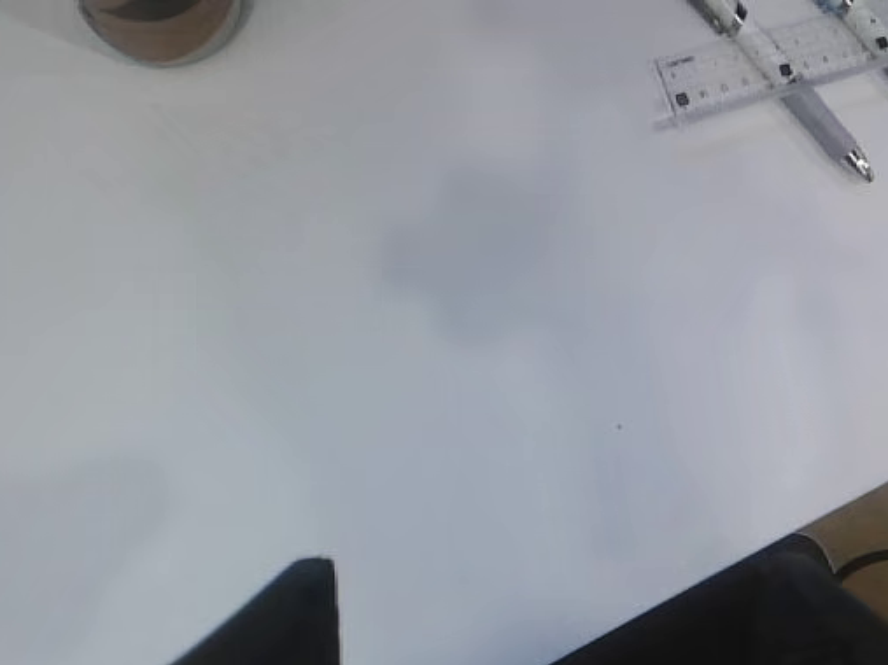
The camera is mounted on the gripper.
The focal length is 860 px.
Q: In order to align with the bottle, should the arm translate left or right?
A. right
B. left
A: B. left
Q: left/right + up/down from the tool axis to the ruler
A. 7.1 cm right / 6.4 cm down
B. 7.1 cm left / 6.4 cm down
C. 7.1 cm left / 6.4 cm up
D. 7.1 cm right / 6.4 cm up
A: D. 7.1 cm right / 6.4 cm up
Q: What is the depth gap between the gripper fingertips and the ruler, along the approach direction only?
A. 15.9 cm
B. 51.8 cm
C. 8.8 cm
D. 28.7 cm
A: D. 28.7 cm
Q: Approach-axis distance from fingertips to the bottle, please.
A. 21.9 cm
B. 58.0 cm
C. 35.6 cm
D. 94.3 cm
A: A. 21.9 cm
